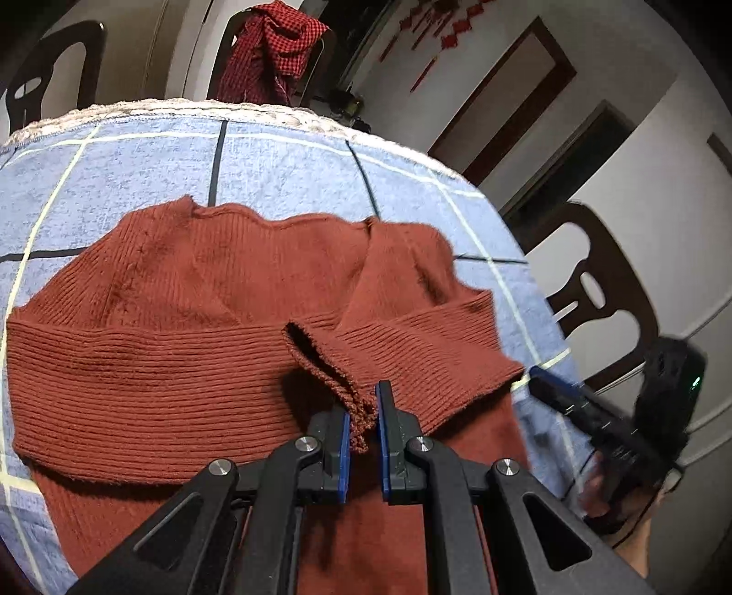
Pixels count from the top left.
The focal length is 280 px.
[INFO] estimated depth of the blue checked tablecloth at (137, 174): 16 centimetres
[INFO] camera-to-sleeve cuff distance: 12 centimetres
[INFO] the surface at (551, 444) depth value: 23 centimetres
[INFO] the surface at (381, 100) depth: 219 centimetres
[INFO] pixel of the rust-red ribbed sweater: (183, 321)
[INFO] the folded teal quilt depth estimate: no folded teal quilt in this image
